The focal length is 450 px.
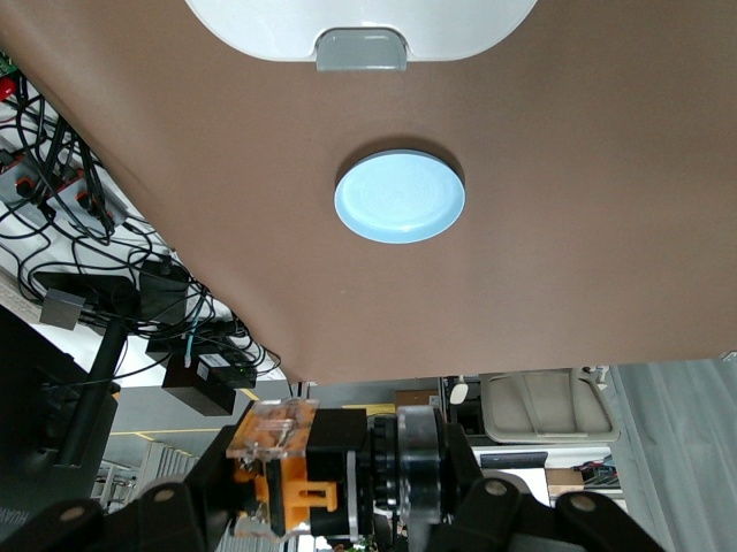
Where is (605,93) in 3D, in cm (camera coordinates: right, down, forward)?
(27.3, -21.5, 51.5)

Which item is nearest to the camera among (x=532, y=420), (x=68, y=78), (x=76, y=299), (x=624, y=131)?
(x=68, y=78)

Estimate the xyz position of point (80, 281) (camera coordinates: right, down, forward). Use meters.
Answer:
(-0.574, 0.007, 0.872)

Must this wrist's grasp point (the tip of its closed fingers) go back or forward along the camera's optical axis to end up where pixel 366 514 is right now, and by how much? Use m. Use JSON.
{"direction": "back", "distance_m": 0.039}

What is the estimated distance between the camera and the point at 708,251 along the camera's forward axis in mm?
767

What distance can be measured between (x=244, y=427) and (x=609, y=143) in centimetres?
60.2

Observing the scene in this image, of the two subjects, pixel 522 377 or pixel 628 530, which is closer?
pixel 628 530

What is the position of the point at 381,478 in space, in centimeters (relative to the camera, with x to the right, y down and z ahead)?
(0.3, 5.8, 12.8)

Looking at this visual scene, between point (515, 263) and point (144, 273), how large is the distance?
2.234 ft

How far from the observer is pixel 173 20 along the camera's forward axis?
450mm

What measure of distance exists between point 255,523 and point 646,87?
23.38 inches

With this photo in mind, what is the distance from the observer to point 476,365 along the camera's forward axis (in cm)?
120.6

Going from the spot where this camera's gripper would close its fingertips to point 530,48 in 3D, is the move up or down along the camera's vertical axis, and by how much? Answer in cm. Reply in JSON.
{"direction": "up", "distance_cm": 30.5}

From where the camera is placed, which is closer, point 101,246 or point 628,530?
point 628,530

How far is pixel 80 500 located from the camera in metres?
0.108

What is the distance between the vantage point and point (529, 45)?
1.541 ft

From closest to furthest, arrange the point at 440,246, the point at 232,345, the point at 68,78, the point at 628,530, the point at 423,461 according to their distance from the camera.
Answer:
the point at 628,530 < the point at 423,461 < the point at 68,78 < the point at 440,246 < the point at 232,345

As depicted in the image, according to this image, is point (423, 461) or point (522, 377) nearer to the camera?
point (423, 461)

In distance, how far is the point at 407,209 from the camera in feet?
2.253

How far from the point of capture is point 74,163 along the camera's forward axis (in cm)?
62.0

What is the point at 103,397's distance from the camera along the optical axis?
85.7 centimetres

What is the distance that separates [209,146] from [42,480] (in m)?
0.667

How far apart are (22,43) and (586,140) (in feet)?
2.174

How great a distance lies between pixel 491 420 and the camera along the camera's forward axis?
1.516 metres

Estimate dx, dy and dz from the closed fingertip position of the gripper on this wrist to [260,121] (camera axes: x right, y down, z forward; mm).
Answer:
(-127, -255, 390)

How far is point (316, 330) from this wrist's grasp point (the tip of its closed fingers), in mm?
886

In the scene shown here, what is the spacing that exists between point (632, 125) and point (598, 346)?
0.694 metres
